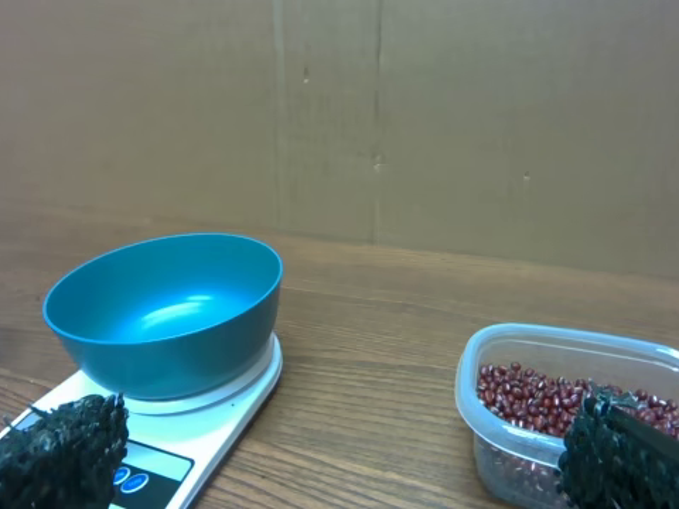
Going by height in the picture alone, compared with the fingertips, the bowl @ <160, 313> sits higher.
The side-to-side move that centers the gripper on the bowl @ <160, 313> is 17.2 cm left.
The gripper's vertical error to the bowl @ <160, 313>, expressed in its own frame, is 14.6 cm down.
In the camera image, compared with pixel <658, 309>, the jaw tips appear lower.
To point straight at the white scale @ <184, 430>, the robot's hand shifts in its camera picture down.
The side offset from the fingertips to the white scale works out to 11.6 cm left.
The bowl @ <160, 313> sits 40.5 cm from the camera.
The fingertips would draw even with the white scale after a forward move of 16.1 cm.
